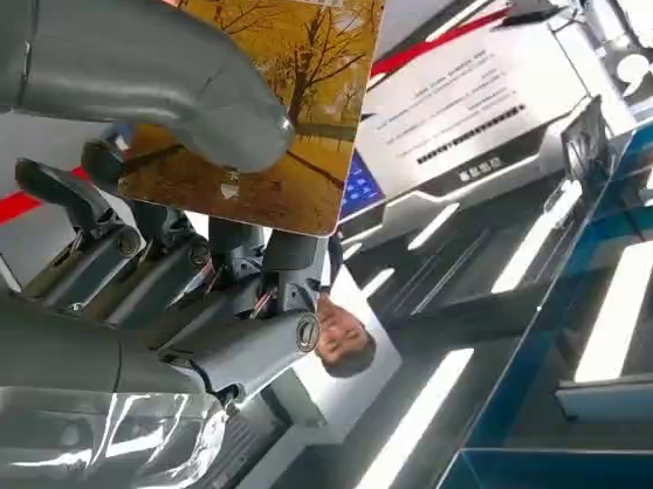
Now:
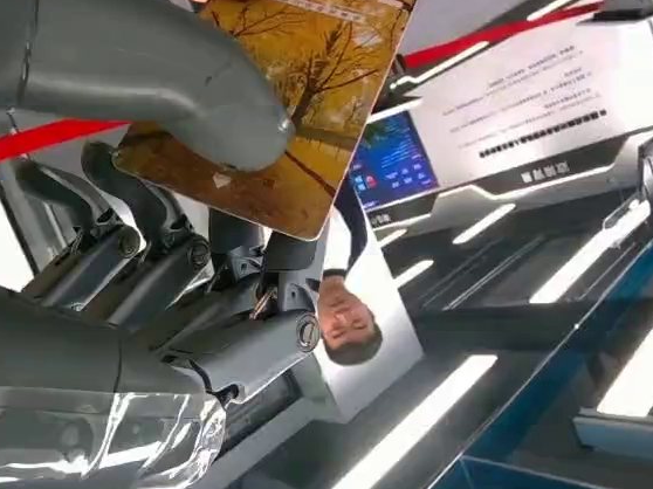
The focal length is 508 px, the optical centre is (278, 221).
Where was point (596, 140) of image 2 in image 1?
[520, 133]
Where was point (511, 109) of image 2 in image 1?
[440, 115]
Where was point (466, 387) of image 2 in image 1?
[451, 383]
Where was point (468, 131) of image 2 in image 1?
[403, 141]
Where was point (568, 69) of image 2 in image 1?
[484, 72]
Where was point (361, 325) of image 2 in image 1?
[354, 334]
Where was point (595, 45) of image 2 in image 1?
[503, 47]
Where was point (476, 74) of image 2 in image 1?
[402, 87]
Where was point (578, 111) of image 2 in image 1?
[500, 109]
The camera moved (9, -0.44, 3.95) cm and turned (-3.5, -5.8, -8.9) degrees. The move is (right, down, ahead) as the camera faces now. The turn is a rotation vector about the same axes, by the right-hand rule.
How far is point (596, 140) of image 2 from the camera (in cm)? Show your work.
In image 1: (520, 133)
Lens distortion: small
Corrected for the turn = (520, 133) rotated by (3.5, 5.8, 8.9) degrees = (604, 140)
Shift in x = 604 − 596 = 8 px, too small to triangulate
Depth ≈ 567.5 cm
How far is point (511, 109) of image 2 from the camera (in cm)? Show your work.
In image 1: (440, 115)
Lens distortion: small
Corrected for the turn = (440, 115) rotated by (3.5, 5.8, 8.9) degrees = (519, 109)
Shift in x = 519 − 511 = 8 px, too small to triangulate
Depth ≈ 585.7 cm
